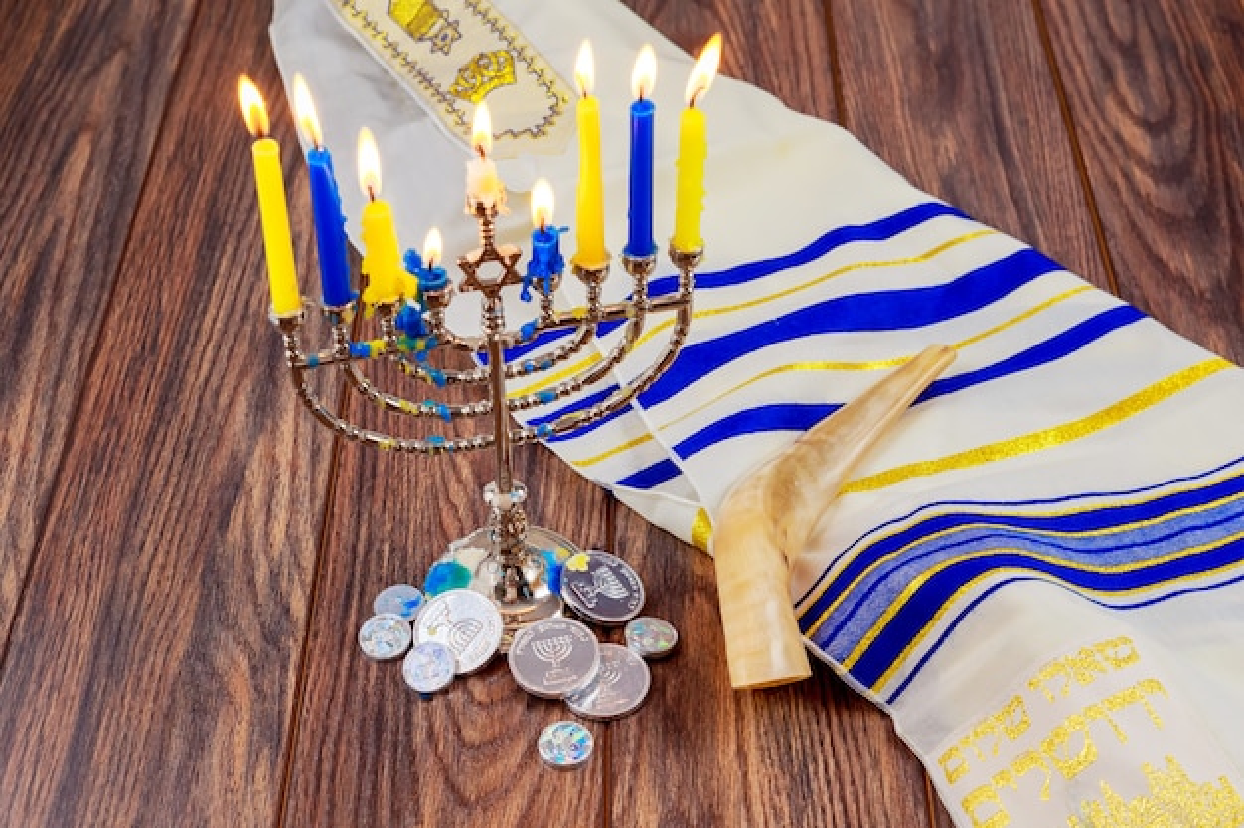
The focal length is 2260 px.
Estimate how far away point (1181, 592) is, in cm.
80.6
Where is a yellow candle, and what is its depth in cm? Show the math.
Pixel: (271, 203)
Edge pixels: (249, 78), (291, 314)
Span in the image = √((291 - 249)² + (314 - 78)²) = 240 px
Real span ≈ 7.7 cm
Depth = focal length · real span / span in the image = 2260 · 7.7 / 240 = 72.5 cm
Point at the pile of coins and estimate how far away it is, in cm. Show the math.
Pixel: (533, 646)
Edge pixels: (358, 634), (668, 654)
Span in the image = √((668 - 358)² + (654 - 634)²) = 311 px
Real span ≈ 11.2 cm
Depth = focal length · real span / span in the image = 2260 · 11.2 / 311 = 81.4 cm
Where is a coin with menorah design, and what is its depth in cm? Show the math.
Pixel: (555, 658)
Edge pixels: (509, 664), (599, 650)
Span in the image = √((599 - 509)² + (664 - 650)²) = 91 px
Real span ≈ 3.2 cm
Depth = focal length · real span / span in the image = 2260 · 3.2 / 91 = 79.5 cm
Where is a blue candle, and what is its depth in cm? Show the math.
Pixel: (324, 203)
Edge pixels: (301, 76), (342, 304)
Span in the image = √((342 - 301)² + (304 - 76)²) = 232 px
Real span ≈ 7.4 cm
Depth = focal length · real span / span in the image = 2260 · 7.4 / 232 = 72.1 cm
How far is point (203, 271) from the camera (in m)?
0.99
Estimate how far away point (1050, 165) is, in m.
1.05
